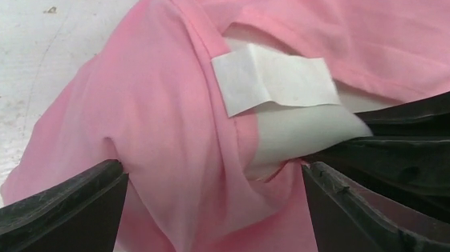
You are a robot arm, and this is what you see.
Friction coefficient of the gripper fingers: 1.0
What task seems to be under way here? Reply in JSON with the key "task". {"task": "handling a piece of pink fabric"}
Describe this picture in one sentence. Rumpled pink fabric lies on a whitish surface with a white, tag-like flap and pale material showing in its opening, while dark gripper fingers reach in from the lower edge and something black sits at the right.
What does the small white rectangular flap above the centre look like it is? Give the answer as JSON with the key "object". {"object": "a blank tag or label"}
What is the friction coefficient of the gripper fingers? It is 1.0.
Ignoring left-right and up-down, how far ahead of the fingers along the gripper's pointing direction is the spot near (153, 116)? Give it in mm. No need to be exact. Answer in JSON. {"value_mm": 18}
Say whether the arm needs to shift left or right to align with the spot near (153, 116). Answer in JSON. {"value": "left"}
